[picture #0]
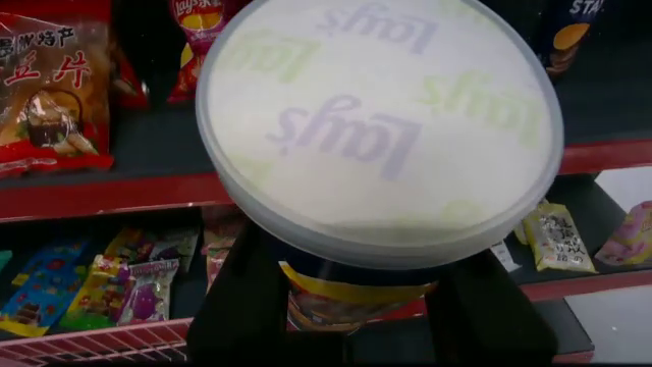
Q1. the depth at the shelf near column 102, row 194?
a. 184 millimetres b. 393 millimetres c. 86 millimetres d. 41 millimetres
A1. b. 393 millimetres

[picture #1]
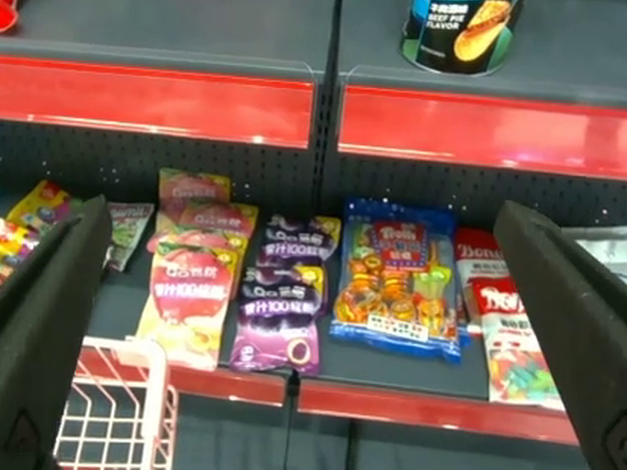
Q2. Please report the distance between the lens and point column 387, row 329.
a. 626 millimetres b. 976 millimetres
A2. a. 626 millimetres

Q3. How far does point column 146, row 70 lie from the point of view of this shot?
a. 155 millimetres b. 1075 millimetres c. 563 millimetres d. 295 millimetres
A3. d. 295 millimetres

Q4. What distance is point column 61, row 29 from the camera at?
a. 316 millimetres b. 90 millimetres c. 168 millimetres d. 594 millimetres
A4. a. 316 millimetres

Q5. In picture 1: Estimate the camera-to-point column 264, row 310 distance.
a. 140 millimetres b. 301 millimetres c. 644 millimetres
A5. c. 644 millimetres

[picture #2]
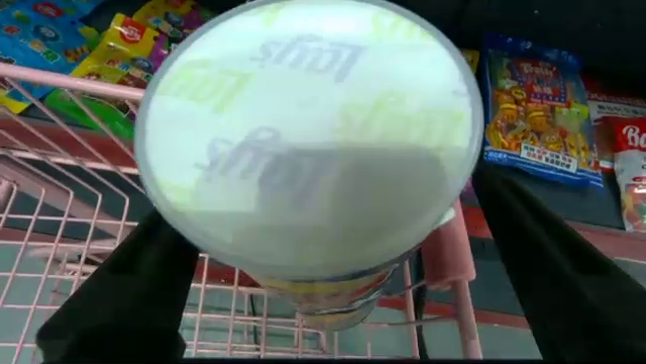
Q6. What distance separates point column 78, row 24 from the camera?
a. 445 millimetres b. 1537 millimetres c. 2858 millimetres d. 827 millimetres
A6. a. 445 millimetres

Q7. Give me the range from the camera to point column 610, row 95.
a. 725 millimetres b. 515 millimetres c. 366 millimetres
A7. b. 515 millimetres

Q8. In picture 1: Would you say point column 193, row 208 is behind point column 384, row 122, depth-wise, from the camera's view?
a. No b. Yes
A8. b. Yes

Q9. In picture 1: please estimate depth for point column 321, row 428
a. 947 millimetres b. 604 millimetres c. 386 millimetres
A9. a. 947 millimetres

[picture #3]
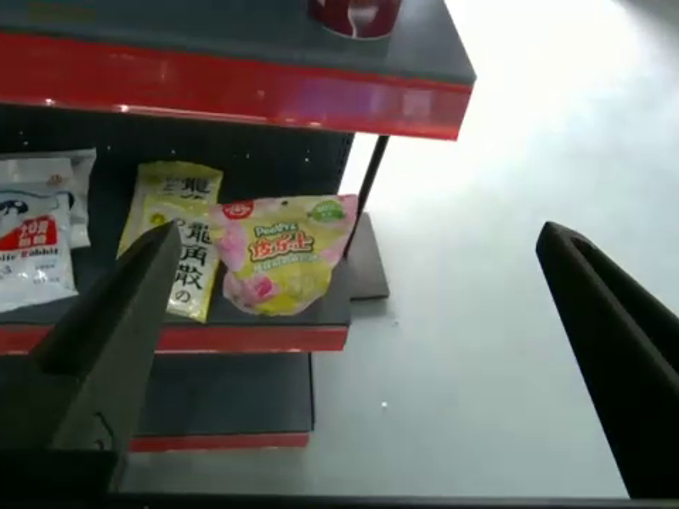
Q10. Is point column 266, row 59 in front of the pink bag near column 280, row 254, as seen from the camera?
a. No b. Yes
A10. b. Yes

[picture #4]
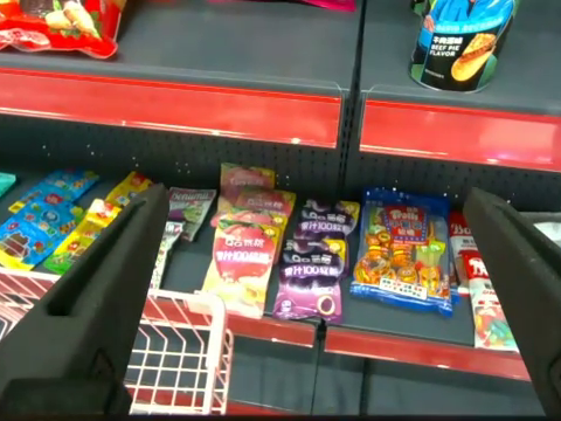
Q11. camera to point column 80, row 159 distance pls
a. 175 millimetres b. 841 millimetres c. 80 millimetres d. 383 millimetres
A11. b. 841 millimetres

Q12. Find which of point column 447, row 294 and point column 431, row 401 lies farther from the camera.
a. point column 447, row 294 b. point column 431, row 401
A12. b. point column 431, row 401

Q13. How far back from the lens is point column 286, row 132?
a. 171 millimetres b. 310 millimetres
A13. b. 310 millimetres

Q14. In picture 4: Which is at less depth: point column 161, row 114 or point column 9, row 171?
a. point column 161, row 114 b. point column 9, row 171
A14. a. point column 161, row 114

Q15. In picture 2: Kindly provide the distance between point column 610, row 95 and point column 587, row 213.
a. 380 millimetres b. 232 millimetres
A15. b. 232 millimetres

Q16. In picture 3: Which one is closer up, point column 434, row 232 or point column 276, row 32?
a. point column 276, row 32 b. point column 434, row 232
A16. a. point column 276, row 32

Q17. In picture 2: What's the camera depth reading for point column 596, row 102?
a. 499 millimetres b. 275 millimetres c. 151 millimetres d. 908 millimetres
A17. a. 499 millimetres

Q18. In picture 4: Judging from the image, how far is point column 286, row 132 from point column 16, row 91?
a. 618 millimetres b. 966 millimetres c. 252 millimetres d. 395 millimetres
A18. c. 252 millimetres

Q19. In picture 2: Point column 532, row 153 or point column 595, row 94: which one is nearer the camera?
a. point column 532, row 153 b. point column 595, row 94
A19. a. point column 532, row 153

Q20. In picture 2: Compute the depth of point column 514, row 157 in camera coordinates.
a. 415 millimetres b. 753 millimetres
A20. a. 415 millimetres

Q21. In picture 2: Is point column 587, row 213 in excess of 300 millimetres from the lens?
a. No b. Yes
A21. b. Yes

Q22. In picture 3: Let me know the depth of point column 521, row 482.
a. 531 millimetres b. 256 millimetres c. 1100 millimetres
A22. c. 1100 millimetres

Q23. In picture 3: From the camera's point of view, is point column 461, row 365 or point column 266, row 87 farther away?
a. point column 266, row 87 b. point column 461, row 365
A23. b. point column 461, row 365

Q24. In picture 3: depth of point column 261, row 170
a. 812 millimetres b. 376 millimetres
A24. a. 812 millimetres

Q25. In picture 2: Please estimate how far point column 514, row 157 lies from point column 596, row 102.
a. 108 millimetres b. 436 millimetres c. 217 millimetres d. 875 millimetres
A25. c. 217 millimetres

